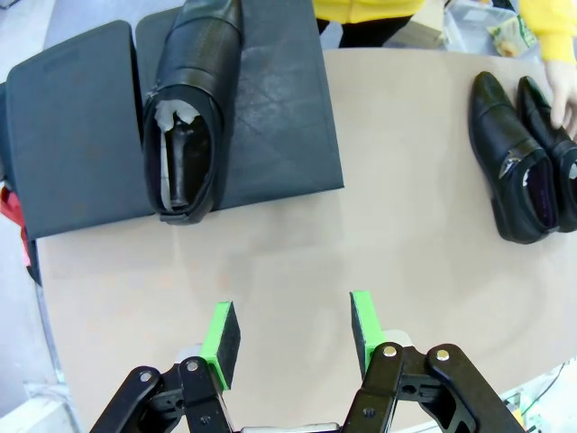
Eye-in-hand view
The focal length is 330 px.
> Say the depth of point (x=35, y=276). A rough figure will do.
Around 0.78 m
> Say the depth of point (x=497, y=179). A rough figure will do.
Around 0.41 m
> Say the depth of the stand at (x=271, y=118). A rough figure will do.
Around 0.35 m
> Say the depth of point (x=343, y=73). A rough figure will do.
Around 0.44 m
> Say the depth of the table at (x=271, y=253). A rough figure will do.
Around 0.43 m
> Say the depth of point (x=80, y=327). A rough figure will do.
Around 0.41 m
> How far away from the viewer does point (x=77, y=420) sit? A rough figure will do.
Around 1.25 m
